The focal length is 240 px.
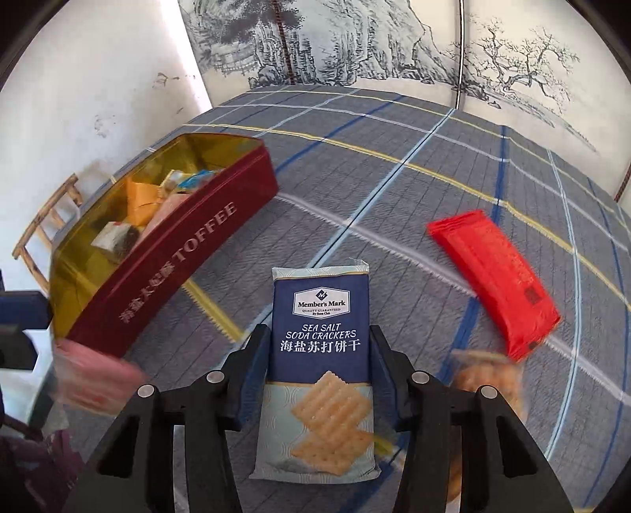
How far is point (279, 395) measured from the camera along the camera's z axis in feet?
0.332

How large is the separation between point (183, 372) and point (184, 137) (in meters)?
0.276

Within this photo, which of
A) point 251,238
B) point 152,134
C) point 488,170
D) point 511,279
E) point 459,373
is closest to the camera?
point 459,373

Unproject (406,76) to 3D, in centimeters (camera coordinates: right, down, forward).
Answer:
(22.2, -47.0, 42.9)

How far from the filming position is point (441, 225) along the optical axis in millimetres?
155

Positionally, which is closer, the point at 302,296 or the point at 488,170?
the point at 302,296

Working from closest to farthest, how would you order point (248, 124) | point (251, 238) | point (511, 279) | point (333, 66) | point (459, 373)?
point (459, 373)
point (511, 279)
point (251, 238)
point (248, 124)
point (333, 66)

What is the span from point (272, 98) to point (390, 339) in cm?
54.0

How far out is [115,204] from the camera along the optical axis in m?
0.215

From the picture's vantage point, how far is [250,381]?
84mm

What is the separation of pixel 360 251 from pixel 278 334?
0.078 metres

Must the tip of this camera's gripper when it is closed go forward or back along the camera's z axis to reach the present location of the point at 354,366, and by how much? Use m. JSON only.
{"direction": "back", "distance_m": 0.027}

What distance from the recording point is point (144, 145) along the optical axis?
76.5cm

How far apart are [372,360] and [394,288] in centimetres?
5.4

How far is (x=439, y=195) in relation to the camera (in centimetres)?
18.7

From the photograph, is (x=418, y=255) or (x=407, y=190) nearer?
(x=418, y=255)

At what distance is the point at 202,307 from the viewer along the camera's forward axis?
5.96 inches

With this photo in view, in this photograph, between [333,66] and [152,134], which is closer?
[333,66]

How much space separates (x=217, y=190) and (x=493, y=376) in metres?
0.202

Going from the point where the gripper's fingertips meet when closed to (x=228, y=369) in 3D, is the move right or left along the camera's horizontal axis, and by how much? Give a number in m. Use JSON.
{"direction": "left", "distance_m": 0.035}

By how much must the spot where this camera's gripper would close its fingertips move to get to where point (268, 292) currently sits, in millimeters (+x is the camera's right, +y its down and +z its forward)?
(-32, -21, 23)

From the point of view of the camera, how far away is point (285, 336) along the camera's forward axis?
0.117 m

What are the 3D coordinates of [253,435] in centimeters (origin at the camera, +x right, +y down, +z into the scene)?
(-3.3, 8.7, 10.1)

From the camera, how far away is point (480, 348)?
111 millimetres

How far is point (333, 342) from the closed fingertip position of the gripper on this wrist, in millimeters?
20

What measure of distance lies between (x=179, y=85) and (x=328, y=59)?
2.367 ft

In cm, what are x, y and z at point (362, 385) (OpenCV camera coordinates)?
(2.0, 5.2, 9.7)
